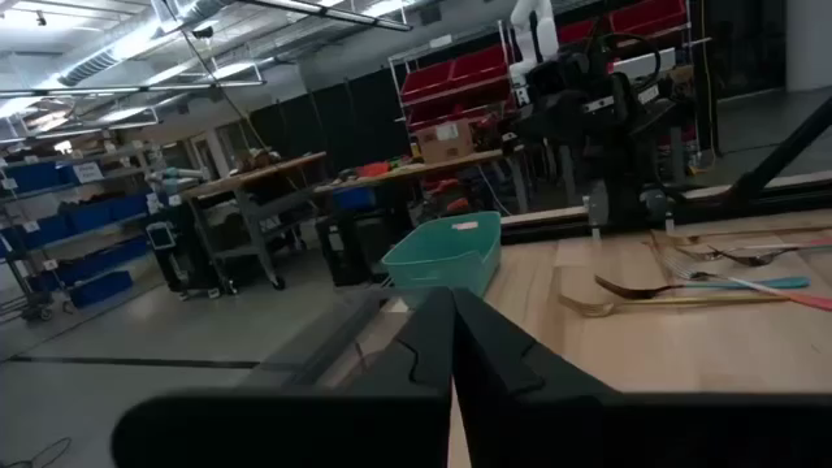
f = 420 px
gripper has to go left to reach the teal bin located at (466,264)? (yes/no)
no
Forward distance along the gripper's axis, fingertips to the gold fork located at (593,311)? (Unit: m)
0.33
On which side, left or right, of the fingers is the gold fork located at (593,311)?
right
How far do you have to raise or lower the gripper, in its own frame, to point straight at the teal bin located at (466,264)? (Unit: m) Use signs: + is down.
0.15
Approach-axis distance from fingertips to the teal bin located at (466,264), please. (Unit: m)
0.38
